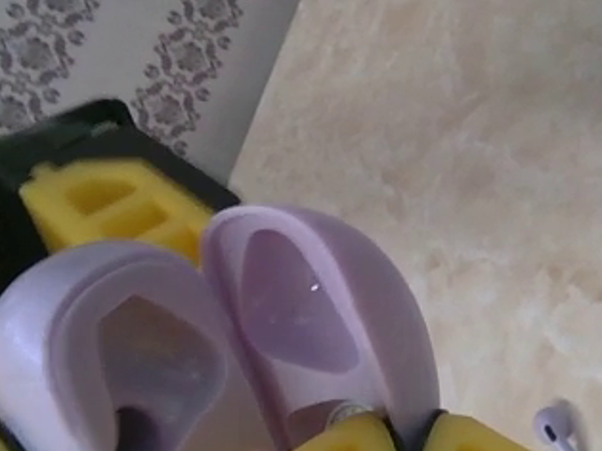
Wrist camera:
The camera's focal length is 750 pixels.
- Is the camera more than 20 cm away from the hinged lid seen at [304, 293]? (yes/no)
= no
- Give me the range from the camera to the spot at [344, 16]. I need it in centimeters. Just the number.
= 66.5
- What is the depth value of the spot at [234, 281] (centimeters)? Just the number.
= 9.8
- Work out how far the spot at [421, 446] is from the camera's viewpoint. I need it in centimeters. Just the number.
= 8.4
